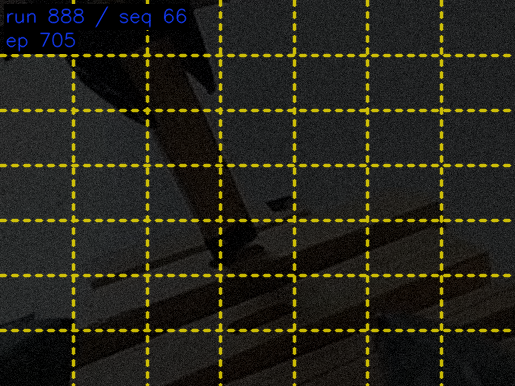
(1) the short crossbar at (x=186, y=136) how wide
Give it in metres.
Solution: 0.024
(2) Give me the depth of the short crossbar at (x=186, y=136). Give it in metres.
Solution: 0.288
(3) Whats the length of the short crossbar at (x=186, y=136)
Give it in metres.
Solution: 0.099
